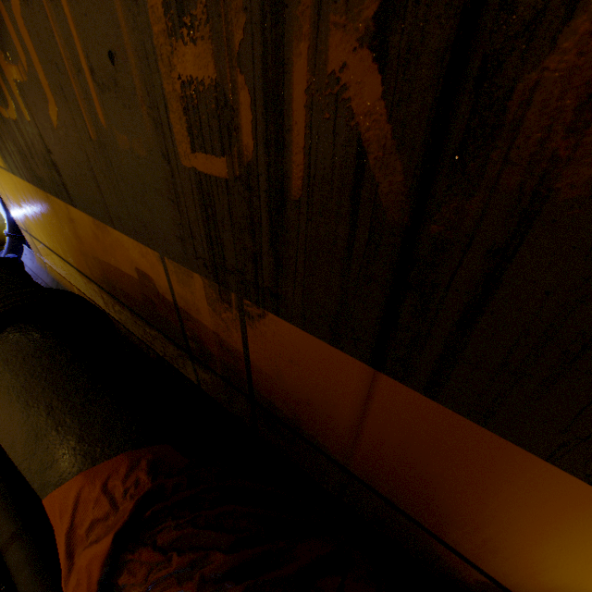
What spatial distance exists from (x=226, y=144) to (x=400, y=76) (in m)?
0.73

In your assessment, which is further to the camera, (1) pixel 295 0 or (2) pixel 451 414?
(2) pixel 451 414

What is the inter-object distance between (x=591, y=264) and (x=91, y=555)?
1.90 m

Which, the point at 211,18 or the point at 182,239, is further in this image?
the point at 182,239

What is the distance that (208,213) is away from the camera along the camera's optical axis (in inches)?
59.7

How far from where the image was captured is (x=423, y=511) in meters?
1.64

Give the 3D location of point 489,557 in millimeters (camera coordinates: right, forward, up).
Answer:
(967, 1477, -1304)

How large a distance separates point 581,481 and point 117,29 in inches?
97.9

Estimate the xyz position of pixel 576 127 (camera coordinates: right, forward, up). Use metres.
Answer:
(0.58, 0.61, 0.35)

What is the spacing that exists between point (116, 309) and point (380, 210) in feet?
11.8

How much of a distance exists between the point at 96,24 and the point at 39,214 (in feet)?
10.4

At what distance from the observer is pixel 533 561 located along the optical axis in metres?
1.30

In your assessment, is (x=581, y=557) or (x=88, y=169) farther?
(x=88, y=169)

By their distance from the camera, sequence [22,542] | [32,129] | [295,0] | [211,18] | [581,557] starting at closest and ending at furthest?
[295,0] → [211,18] → [581,557] → [22,542] → [32,129]

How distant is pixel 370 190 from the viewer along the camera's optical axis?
0.94 metres

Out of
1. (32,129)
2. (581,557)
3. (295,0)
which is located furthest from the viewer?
(32,129)

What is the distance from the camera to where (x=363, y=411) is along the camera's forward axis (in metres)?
1.53

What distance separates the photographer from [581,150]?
0.62m

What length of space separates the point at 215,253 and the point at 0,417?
4.42 ft

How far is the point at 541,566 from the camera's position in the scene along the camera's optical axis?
1287 mm

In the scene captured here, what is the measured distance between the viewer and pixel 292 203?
1157mm

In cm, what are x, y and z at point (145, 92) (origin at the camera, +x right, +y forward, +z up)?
(-69, 137, 94)

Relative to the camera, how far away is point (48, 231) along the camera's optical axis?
12.3ft
